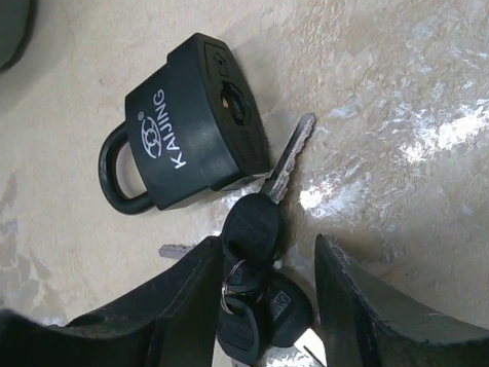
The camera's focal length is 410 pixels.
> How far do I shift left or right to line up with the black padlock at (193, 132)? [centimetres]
2.6 centimetres left
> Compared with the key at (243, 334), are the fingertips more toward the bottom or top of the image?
top
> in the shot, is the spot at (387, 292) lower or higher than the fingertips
lower
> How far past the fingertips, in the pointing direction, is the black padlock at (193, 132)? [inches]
around 1.1 inches
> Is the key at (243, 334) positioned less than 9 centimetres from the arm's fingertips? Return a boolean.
true
